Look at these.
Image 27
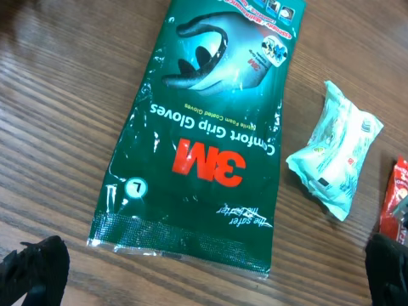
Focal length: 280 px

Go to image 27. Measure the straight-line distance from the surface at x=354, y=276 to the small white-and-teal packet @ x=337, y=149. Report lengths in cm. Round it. 13 cm
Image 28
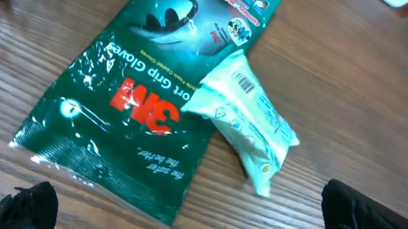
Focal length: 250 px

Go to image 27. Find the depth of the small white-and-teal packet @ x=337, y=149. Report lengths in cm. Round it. 24 cm
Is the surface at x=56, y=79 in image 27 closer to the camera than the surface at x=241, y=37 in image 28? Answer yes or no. Yes
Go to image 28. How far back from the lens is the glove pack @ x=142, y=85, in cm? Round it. 21 cm
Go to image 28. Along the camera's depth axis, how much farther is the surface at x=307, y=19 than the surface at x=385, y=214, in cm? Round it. 28 cm
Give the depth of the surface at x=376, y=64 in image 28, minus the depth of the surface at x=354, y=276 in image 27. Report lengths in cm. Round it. 14 cm
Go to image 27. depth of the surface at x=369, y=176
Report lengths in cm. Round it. 30 cm
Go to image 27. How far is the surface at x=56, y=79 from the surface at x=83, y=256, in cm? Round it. 13 cm
